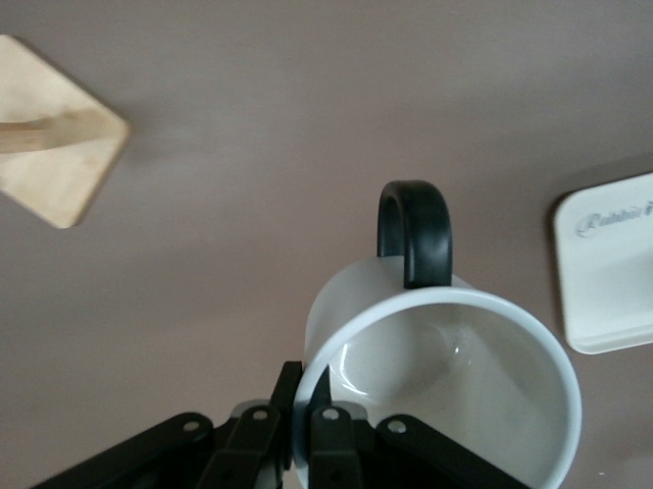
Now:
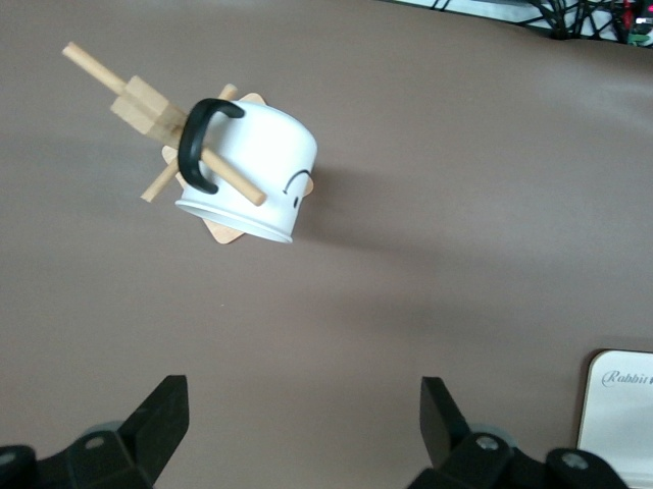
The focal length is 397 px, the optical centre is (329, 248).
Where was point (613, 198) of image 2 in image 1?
out of view
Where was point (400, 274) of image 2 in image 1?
[273, 189]
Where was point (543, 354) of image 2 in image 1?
[488, 223]
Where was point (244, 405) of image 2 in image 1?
[176, 379]
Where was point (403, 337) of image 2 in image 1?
[308, 260]
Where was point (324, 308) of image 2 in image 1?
[206, 257]
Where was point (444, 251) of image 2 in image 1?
[314, 141]
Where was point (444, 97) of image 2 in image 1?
out of view
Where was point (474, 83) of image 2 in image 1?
out of view
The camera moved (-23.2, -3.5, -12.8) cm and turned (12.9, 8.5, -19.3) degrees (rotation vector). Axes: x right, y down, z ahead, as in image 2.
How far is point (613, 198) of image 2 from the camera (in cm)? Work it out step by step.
Match in image 1: out of view, so can't triangulate
Estimated depth ≈ 60.0 cm
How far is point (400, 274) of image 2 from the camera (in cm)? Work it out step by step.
Match in image 1: (273, 189)
Lens distortion: small
Without the rotation = (273, 189) rotated by (-12.9, -8.5, 19.3) degrees = (222, 251)
Shift in x = 222 − 400 = -178 px
Pixels from centre = 222 − 329 = -107 px
Depth = (focal length × move right − pixels from centre × move ahead) ÷ shift = (397 × (-23.2) − (-107) × (-12.8)) ÷ (-178) = (-9210.4 − 1369.6) ÷ (-178) = -10580 ÷ (-178) = 59.4 cm
